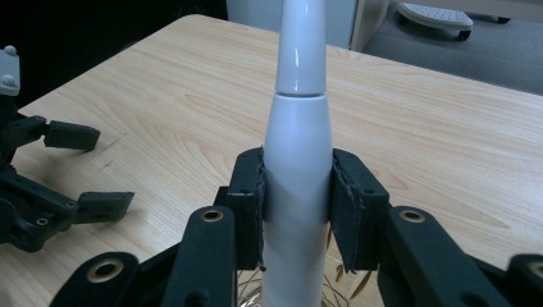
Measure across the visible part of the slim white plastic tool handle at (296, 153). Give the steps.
Real span ≈ 2.2 cm
Edge pixels: (264, 153), (332, 154)
Apparent span = √((332 − 264)² + (154 − 153)²) = 68 px
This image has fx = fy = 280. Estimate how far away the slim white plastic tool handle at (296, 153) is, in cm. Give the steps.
Depth = focal length × real span / apparent span = 280 × 2.2 / 68 = 9.1 cm
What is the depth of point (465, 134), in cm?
26.6
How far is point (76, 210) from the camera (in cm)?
18.2
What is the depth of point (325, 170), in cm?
9.1
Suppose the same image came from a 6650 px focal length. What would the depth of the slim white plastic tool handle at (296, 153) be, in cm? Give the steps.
Depth = focal length × real span / apparent span = 6650 × 2.2 / 68 = 215.1 cm
